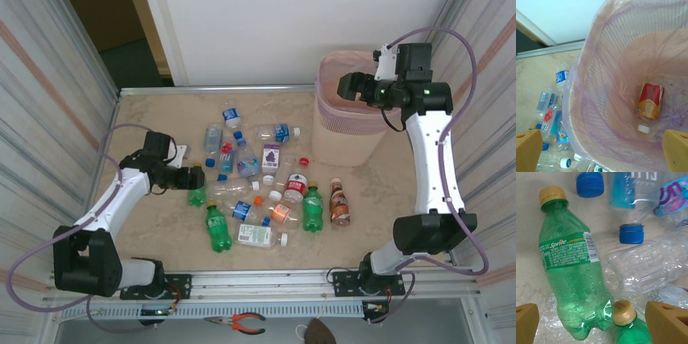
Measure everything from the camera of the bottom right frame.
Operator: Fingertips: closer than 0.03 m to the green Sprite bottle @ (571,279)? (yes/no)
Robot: no
